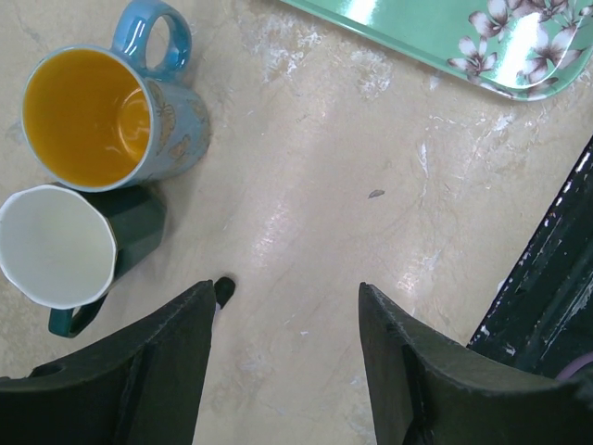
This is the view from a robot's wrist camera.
Gripper needs clearance from the tray at (515, 45). Right or left?
=> left
Which lateral direction in the image, right or left, should the mug at (76, 236) be shifted to align with the gripper?
=> right
In screen terms, is the mug at (76, 236) up or down from the tray at (515, 45)?
=> down
If the gripper travels 340 mm the way it's pointing, do its fingertips stop short of the point level with the tray at (515, 45)? Answer yes or no.
=> no
